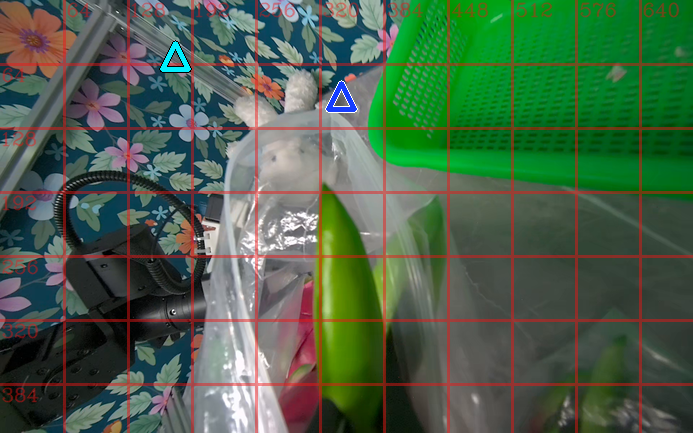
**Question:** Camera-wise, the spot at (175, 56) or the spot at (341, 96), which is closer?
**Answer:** The spot at (341, 96).

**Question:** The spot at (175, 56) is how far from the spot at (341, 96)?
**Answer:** 43.8 centimetres.

